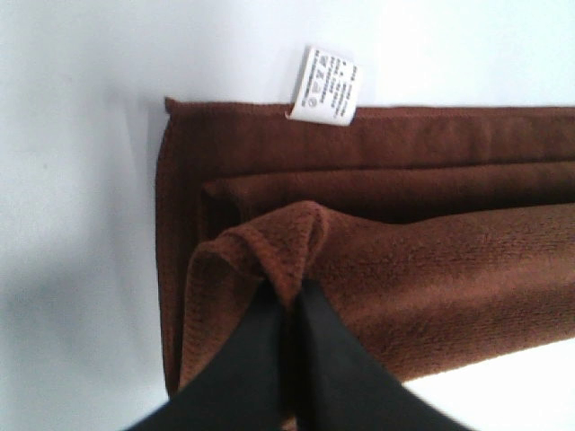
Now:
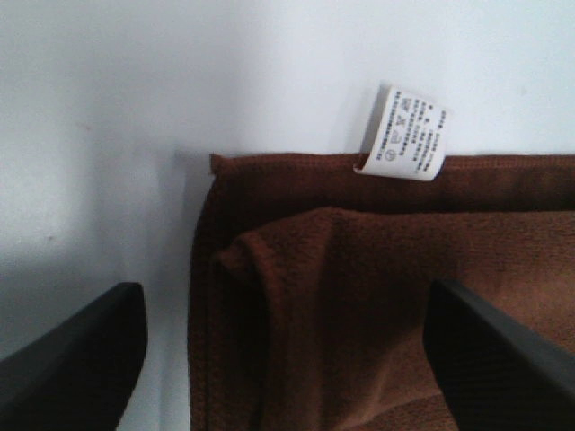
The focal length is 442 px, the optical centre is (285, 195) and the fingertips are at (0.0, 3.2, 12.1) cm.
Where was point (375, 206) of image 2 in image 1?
[307, 149]
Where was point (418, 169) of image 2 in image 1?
[336, 114]
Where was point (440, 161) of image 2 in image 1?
[353, 107]
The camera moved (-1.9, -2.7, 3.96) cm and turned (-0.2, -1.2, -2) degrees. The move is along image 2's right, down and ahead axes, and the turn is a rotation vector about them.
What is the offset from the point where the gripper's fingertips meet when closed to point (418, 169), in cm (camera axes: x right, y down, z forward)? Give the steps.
Same point in image 1: (336, 114)
Lens distortion: small
With the camera's turn undone = (336, 114) rotated by (0.2, 1.2, 2) degrees = (348, 114)
Shift in x = 348 − 418 = -70 px
Pixels from centre = 348 − 285 = 63 px
Depth = (focal length × move right − pixels from centre × move ahead) / shift = (442 × (-1.9) − 63 × 3.96) / (-70) = (-839.8 − 249.48) / (-70) = -1089.28 / (-70) = 15.6 cm
Right of the camera = (x − centre x) × depth / focal length = (418 − 285) × 15.6 / 442 = 4.7 cm
Down from the camera = (y − centre y) × depth / focal length = (169 − 195) × 15.6 / 442 = -0.9 cm
Offset = (right, down, depth) − fingertips = (4.7, -0.9, 15.6) − (0.0, 3.2, 12.1) = (4.7, -4.1, 3.5) cm
Between the fingers? no
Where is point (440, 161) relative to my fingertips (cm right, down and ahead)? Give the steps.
Same point in image 1: (353, 107)
Lens distortion: small
With the camera's turn undone = (353, 107) rotated by (0.2, 1.2, 2) degrees = (366, 108)
Shift in x = 366 − 440 = -74 px
Pixels from centre = 366 − 285 = 81 px
Depth = (focal length × move right − pixels from centre × move ahead) / shift = (442 × (-1.9) − 81 × 3.96) / (-74) = (-839.8 − 320.76) / (-74) = -1160.56 / (-74) = 15.7 cm
Right of the camera = (x − centre x) × depth / focal length = (440 − 285) × 15.7 / 442 = 5.5 cm
Down from the camera = (y − centre y) × depth / focal length = (161 − 195) × 15.7 / 442 = -1.2 cm
Offset = (right, down, depth) − fingertips = (5.5, -1.2, 15.7) − (0.0, 3.2, 12.1) = (5.5, -4.4, 3.6) cm
Between the fingers? no
